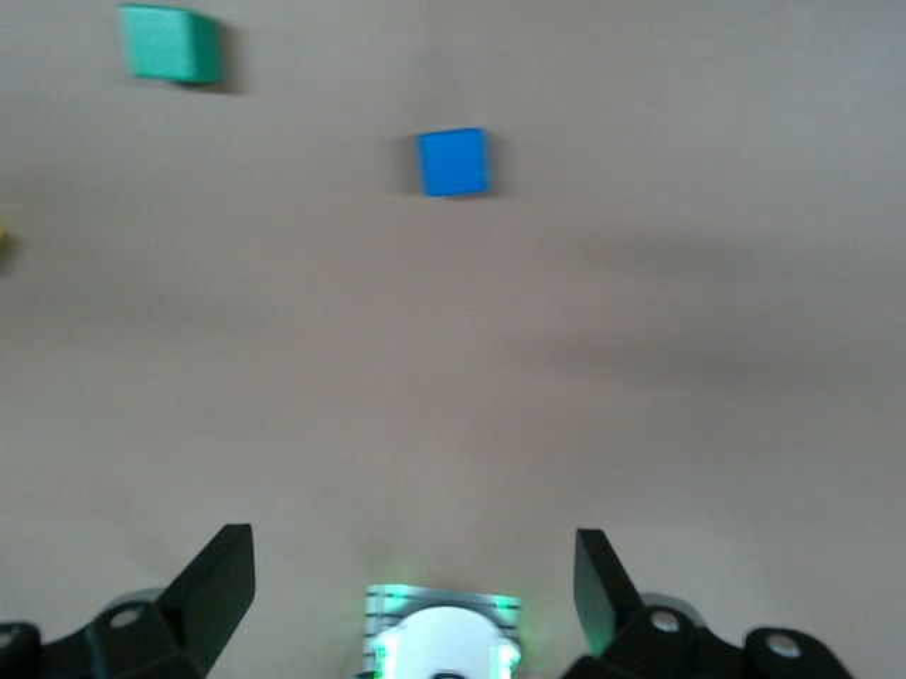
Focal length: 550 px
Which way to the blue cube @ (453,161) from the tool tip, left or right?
Should be right.

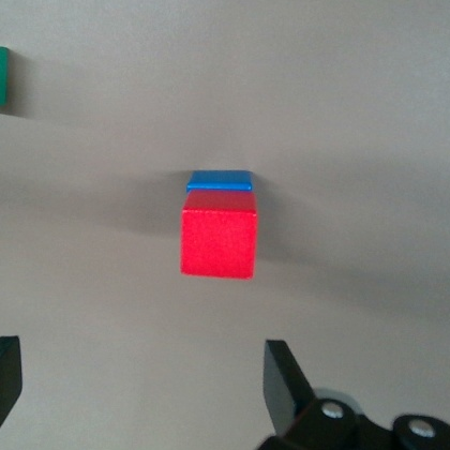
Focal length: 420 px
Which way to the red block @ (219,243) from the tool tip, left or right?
Should be right.

